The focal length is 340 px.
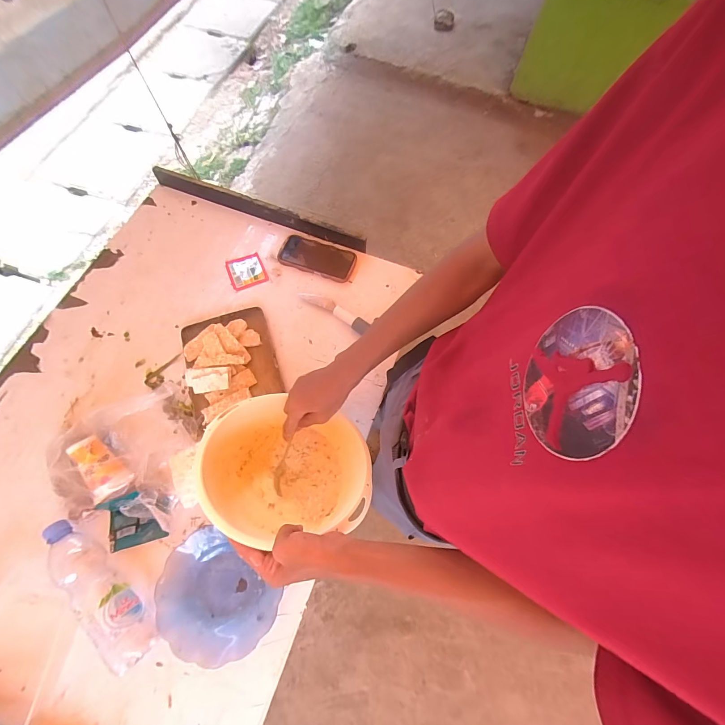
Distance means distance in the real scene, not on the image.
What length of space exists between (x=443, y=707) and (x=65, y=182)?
10.440 ft

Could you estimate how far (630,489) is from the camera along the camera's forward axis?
0.161 meters

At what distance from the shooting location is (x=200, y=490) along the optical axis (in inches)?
17.04

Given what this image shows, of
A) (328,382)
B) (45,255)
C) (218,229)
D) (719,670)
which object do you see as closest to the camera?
(719,670)

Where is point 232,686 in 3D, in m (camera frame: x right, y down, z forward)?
(-0.192, 0.476, 0.499)

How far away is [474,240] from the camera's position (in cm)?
39.7

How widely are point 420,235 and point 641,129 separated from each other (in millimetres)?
1760

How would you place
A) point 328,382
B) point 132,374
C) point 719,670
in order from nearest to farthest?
point 719,670 < point 328,382 < point 132,374

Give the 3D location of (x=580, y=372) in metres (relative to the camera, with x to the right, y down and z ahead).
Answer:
(0.127, 0.005, 0.198)

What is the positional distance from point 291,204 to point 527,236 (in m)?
1.942

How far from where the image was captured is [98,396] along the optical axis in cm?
64.2

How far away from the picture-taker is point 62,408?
2.077 ft

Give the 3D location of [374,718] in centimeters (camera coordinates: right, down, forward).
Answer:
(3.8, 113.6, 108.4)

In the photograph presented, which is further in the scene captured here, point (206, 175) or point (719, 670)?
point (206, 175)

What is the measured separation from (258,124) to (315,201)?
0.792 metres

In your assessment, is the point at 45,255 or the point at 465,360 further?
the point at 45,255

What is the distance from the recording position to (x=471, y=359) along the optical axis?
36.4 cm

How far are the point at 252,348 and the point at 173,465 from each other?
0.803ft

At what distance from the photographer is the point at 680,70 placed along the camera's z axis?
6.86 inches

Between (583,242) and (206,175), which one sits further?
(206,175)

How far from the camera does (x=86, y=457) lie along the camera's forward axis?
1.735 ft

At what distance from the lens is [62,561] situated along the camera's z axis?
1.718 feet

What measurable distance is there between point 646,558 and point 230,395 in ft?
1.972
